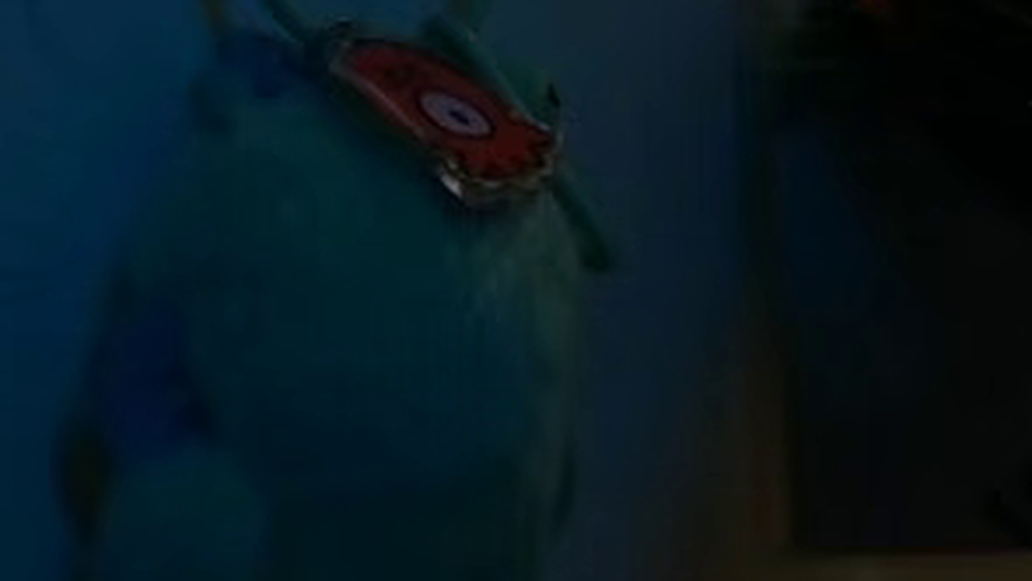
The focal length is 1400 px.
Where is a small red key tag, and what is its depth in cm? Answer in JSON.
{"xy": [491, 155], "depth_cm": 17.2}
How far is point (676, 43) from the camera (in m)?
0.238
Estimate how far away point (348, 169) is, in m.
0.166
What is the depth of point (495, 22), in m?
0.215
